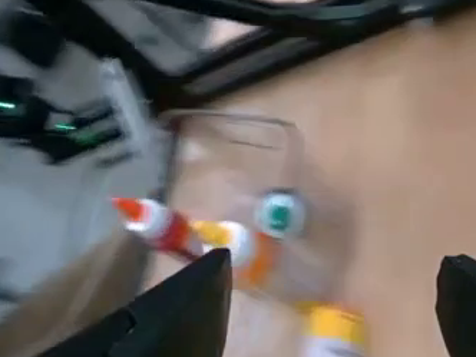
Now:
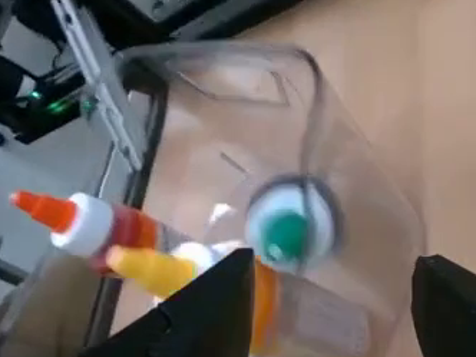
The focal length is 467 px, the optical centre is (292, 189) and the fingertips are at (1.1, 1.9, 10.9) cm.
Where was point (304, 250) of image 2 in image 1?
[290, 224]
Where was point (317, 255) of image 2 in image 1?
[297, 228]
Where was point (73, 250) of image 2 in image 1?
[147, 234]
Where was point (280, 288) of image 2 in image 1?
[275, 246]
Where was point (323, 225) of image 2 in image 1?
[300, 216]
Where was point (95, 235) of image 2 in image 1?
[160, 225]
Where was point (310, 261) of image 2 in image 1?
[293, 230]
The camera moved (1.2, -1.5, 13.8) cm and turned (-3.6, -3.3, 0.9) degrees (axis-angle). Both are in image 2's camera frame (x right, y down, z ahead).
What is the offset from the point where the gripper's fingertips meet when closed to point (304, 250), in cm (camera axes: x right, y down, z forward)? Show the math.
In image 1: (290, 224)
Lens distortion: small
With the camera's turn undone = (290, 224) rotated by (3.6, 3.3, -0.9) degrees = (317, 194)
Disparity in y = 194 - 250 = -56 px
Pixels from centre = 194 - 189 = 5 px
Depth = (focal length × move down - pixels from centre × move ahead) / disparity = (467 × (-1.5) - 5 × 13.8) / (-56) = (-700.5 - 69) / (-56) = -769.5 / (-56) = 13.7 cm
Right of the camera = (x - centre x) × depth / focal length = (304 - 292) × 13.7 / 467 = 0.4 cm
Down from the camera = (y - centre y) × depth / focal length = (250 - 189) × 13.7 / 467 = 1.8 cm
From the fingertips = (right, down, depth) - fingertips = (0.4, 1.8, 13.7) - (1.1, 1.9, 10.9) = (-0.7, -0.1, 2.8) cm
Between the fingers? no
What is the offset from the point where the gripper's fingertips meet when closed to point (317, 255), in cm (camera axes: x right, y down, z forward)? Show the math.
In image 1: (297, 228)
Lens distortion: small
With the camera's turn undone = (297, 228) rotated by (3.6, 3.3, -0.9) degrees = (324, 198)
Disparity in y = 198 - 255 = -57 px
Pixels from centre = 198 - 189 = 9 px
Depth = (focal length × move down - pixels from centre × move ahead) / disparity = (467 × (-1.5) - 9 × 13.8) / (-57) = (-700.5 - 124.2) / (-57) = -824.7 / (-57) = 14.5 cm
Right of the camera = (x - centre x) × depth / focal length = (317 - 292) × 14.5 / 467 = 0.8 cm
Down from the camera = (y - centre y) × depth / focal length = (255 - 189) × 14.5 / 467 = 2.0 cm
From the fingertips = (right, down, depth) - fingertips = (0.8, 2.0, 14.5) - (1.1, 1.9, 10.9) = (-0.3, 0.1, 3.6) cm
Between the fingers? no
